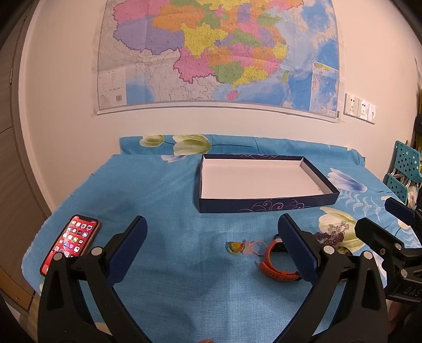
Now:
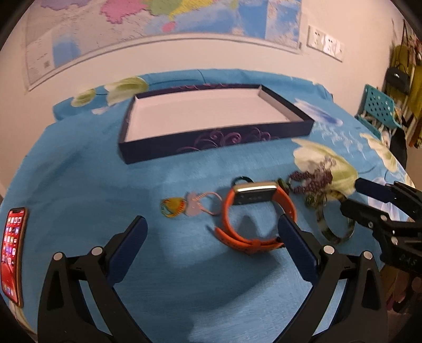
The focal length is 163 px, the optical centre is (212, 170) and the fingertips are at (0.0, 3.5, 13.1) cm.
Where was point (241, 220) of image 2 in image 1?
[277, 260]
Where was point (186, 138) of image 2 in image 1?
[247, 203]
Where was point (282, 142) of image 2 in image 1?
[312, 210]
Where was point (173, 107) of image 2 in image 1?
[234, 172]
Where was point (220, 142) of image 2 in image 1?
[269, 208]
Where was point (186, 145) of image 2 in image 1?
[245, 208]
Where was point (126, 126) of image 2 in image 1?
[201, 184]
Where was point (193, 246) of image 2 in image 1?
[244, 272]
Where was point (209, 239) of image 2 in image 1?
[255, 269]
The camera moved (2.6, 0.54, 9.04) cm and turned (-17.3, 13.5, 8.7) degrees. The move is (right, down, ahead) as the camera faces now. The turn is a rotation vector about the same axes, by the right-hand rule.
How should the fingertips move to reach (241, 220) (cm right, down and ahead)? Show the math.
In image 1: (277, 260)
Lens distortion: too large to triangulate
Estimated depth ≈ 14.0 cm
Right of the camera ≈ 2.7 cm
Down from the camera ≈ 4.5 cm
From the fingertips = (right, down, depth) - fingertips = (2.7, 4.5, 14.0) - (0.0, 3.5, 13.1) = (2.7, 1.0, 0.9) cm
Is that point where the fingertips would close? maybe
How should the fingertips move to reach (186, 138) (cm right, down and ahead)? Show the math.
In image 1: (247, 203)
Lens distortion: too large to triangulate
Estimated depth ≈ 18.4 cm
Right of the camera = (x - centre x) · depth / focal length = (186 - 212) · 18.4 / 163 = -2.9 cm
Down from the camera = (y - centre y) · depth / focal length = (138 - 170) · 18.4 / 163 = -3.6 cm
From the fingertips = (right, down, depth) - fingertips = (-2.9, -3.6, 18.4) - (0.0, 3.5, 13.1) = (-2.9, -7.1, 5.3) cm
Is that point where the fingertips would close? no
